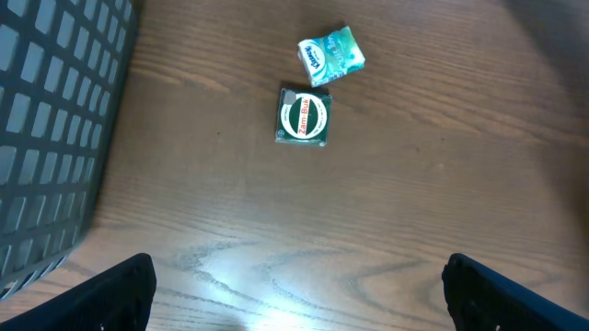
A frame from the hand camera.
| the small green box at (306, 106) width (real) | 6 centimetres |
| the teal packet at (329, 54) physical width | 7 centimetres |
